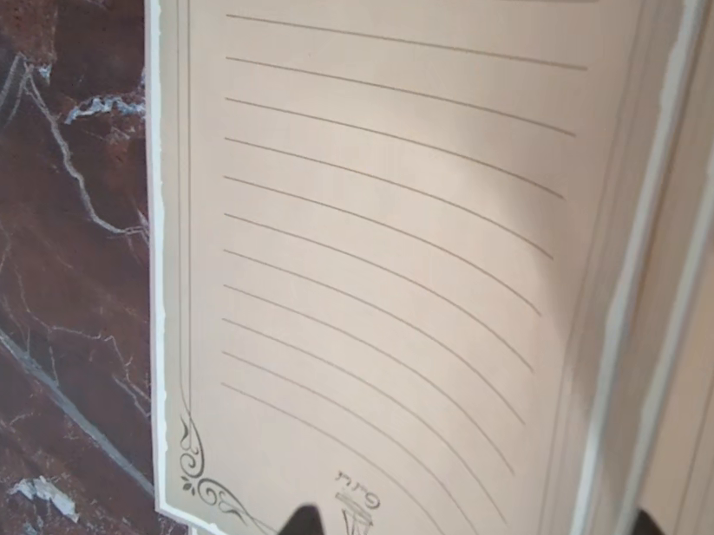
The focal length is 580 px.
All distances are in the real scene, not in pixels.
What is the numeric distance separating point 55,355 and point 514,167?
0.755 feet

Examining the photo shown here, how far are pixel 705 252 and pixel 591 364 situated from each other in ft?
0.127

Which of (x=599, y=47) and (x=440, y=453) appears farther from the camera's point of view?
(x=440, y=453)

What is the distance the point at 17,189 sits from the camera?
0.274 meters

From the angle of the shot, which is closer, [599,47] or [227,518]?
[599,47]

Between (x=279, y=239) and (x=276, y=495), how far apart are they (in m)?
0.089

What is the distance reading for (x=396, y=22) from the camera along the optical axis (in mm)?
151

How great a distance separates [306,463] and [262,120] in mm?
108

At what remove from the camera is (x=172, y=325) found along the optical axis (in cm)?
23.6

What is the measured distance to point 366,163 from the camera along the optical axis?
168mm

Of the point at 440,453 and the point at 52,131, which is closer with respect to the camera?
the point at 440,453

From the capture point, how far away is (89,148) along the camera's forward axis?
9.43 inches

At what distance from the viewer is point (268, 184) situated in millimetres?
191

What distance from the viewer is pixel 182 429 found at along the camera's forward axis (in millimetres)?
248

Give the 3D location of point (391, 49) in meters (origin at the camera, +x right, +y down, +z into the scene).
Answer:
(0.010, -0.055, 0.154)

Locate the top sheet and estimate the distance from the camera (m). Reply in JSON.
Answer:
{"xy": [389, 143], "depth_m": 0.162}

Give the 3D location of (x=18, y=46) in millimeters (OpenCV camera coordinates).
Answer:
(-128, -82, 249)

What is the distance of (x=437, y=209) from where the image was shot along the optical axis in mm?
159
